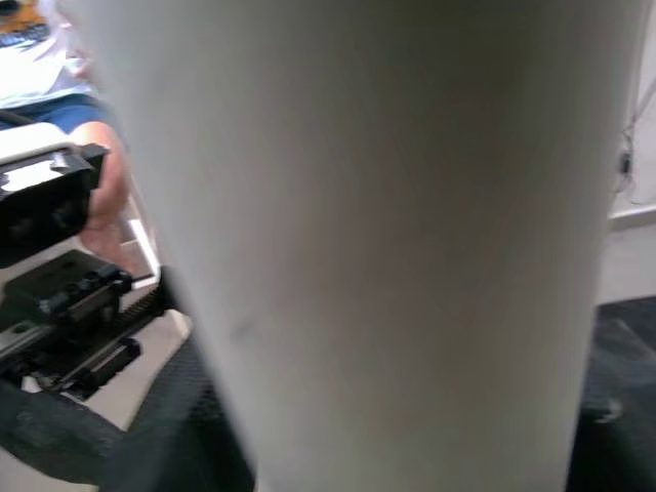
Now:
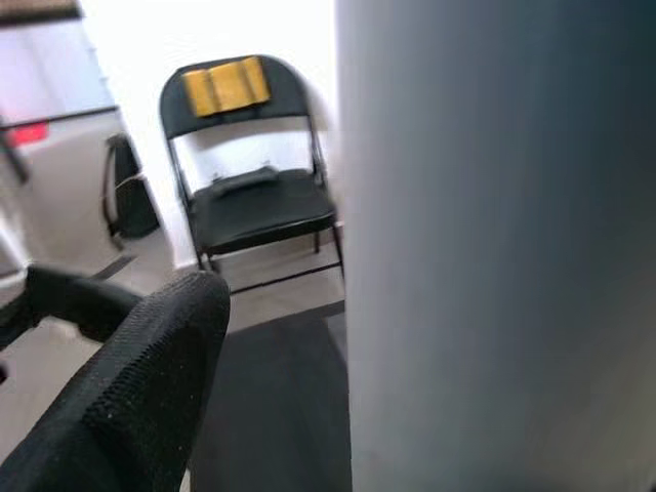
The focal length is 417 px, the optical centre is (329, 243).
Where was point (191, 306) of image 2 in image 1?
on the gripper
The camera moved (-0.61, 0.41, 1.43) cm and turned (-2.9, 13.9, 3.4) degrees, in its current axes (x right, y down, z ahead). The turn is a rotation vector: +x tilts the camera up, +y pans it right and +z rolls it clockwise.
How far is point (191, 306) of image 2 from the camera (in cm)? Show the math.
Same point in image 1: it moves with the camera, so can't triangulate
Estimated depth ≈ 8.0 cm
